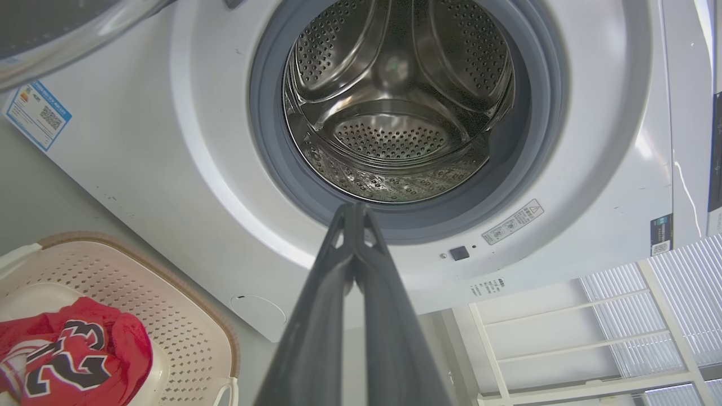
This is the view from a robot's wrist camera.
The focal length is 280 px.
So how far away from us is point 48,260 in this picture (inches)? Round it. Digits only.
12
Report the depth value at point 163,170. Report lengths in inches. Round it. Digits only.
15
Please report how much more distance separates the camera from point 153,180 than from point 159,16. Report lengths in inches. Round it. Digits only.
5
Compute the depth of point 624,254 in camera coordinates. Report lengths in inches. Round it. Digits only.
14
What's the depth of point 171,368 in this frame (inches)? Round it. Digits only.
17
How far is point 98,355 from me, looking through this camera (inches)? Round it. Digits only.
12
